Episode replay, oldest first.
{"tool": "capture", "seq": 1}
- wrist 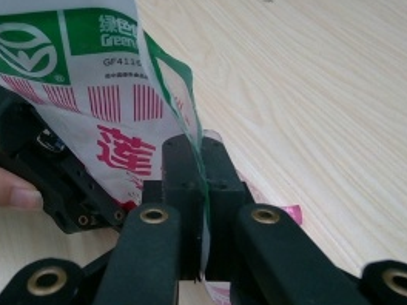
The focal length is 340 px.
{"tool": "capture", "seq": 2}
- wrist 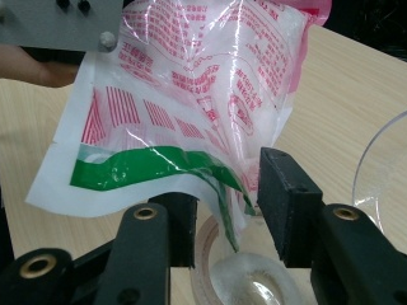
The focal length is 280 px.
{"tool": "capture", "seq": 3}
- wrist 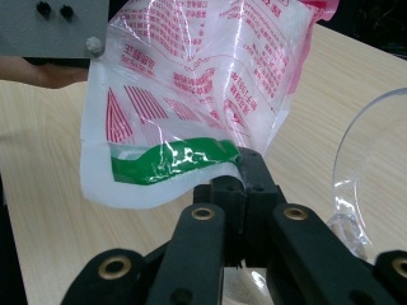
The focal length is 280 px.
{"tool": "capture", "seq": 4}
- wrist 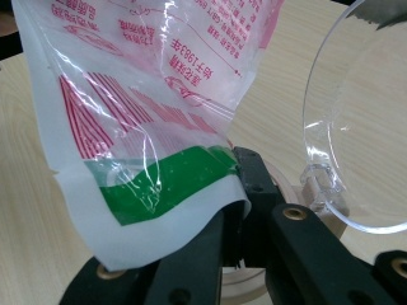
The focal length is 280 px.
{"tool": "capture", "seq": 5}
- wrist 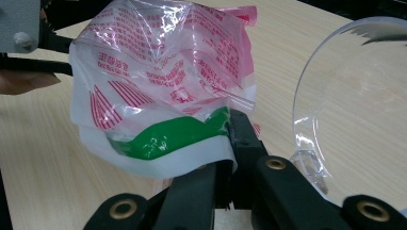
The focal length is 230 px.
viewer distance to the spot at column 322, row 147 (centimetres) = 25.7
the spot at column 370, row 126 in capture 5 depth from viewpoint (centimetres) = 27.6
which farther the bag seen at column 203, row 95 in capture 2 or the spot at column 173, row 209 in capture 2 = bag seen at column 203, row 95 in capture 2
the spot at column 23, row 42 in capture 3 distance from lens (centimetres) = 9.3
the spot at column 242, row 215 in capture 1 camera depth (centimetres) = 7.6
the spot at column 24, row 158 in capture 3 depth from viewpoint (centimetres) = 33.1
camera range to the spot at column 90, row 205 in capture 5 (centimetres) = 22.2
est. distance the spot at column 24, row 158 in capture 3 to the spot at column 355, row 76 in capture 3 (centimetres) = 47.6
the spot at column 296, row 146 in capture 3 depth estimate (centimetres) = 32.6
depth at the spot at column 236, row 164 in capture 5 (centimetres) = 8.0
